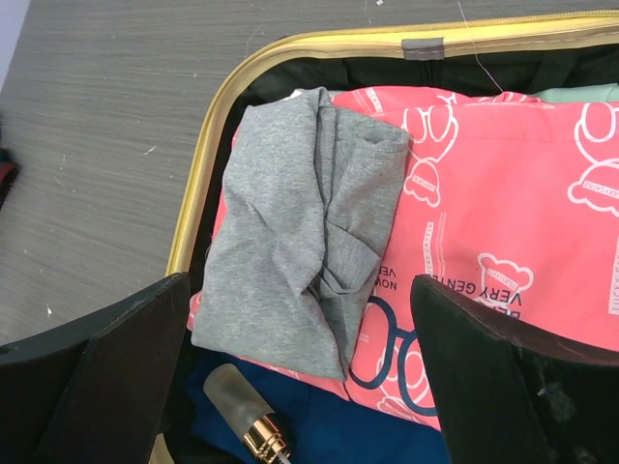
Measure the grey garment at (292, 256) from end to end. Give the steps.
Physical size ≈ 20.0 cm
Edges: (265, 363), (332, 106)
Size in pixels = sqrt((332 - 265)^2 + (363 - 106)^2) = 266 px
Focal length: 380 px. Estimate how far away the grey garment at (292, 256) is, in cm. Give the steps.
Distance from the camera = focal length * physical size / size in pixels = 380 * 20.0 / 266 = 28.6 cm
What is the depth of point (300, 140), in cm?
26.6
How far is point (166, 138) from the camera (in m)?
0.53
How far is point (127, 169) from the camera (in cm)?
55.4
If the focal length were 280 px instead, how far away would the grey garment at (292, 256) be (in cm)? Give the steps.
Distance from the camera = focal length * physical size / size in pixels = 280 * 20.0 / 266 = 21.1 cm
